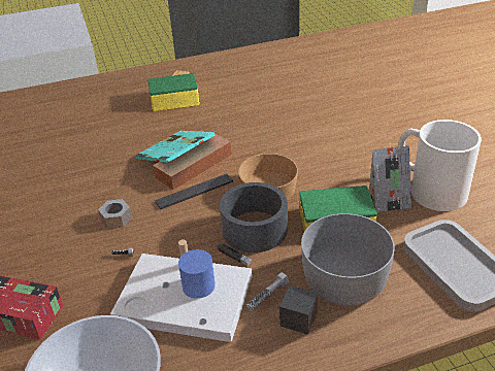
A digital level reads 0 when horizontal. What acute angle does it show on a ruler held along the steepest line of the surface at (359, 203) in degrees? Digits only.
0

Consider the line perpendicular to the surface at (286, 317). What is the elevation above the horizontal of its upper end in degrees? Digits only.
0

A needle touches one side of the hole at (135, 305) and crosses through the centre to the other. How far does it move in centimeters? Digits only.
3

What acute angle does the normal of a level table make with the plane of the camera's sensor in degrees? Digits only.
38

